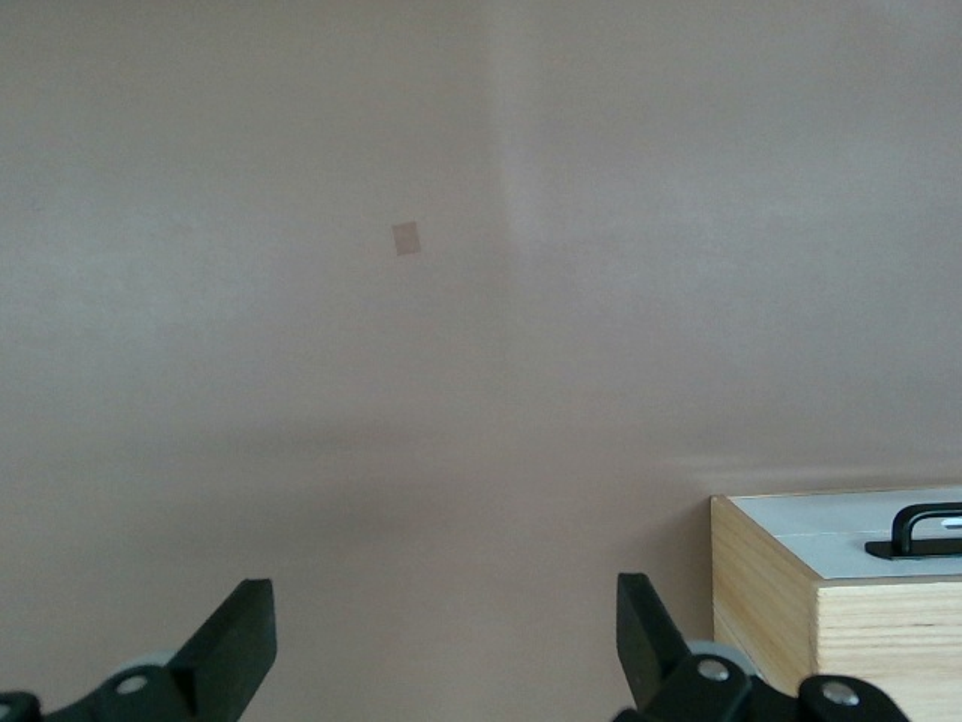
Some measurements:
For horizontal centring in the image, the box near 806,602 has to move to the left.
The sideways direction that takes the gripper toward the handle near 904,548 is right.
